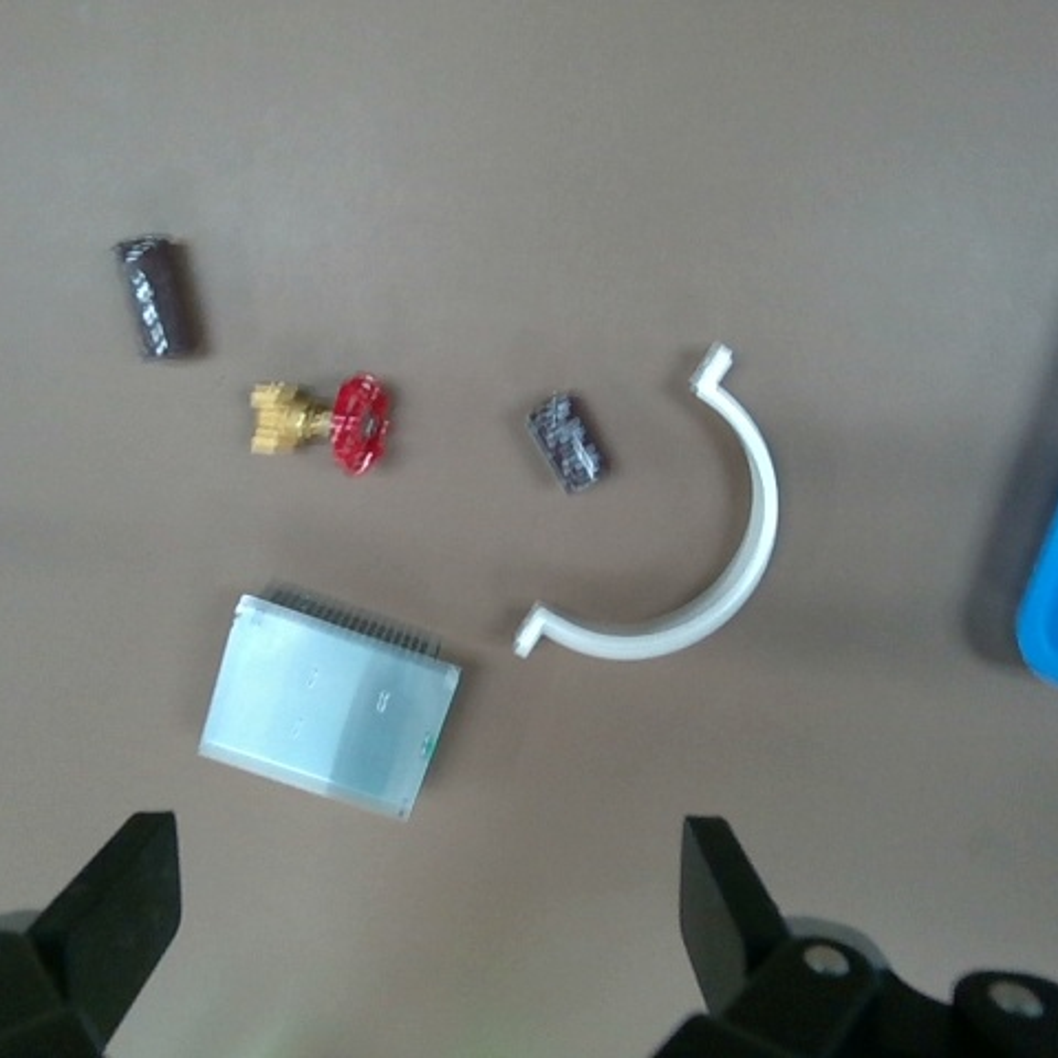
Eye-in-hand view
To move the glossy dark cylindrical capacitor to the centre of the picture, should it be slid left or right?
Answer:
right
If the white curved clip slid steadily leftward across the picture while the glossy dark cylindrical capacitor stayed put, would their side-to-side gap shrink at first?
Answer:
yes
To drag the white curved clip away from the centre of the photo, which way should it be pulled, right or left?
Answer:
right
